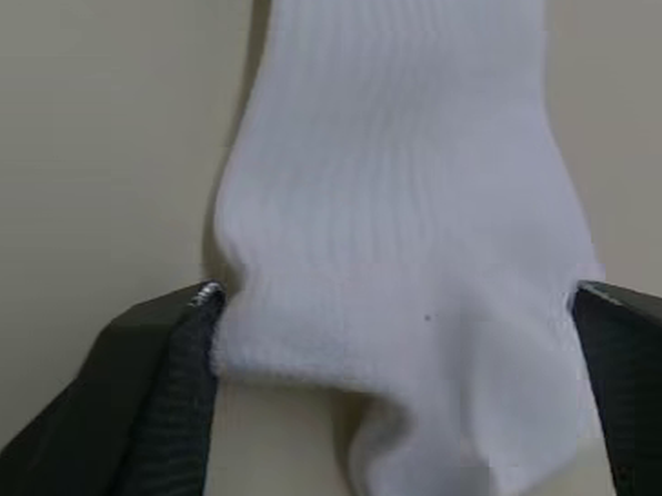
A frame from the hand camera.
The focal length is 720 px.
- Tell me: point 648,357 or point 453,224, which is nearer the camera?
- point 648,357
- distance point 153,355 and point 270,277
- about 33 millimeters
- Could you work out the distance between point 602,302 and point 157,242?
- about 62 millimeters
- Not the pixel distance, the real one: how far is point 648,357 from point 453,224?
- about 54 millimeters
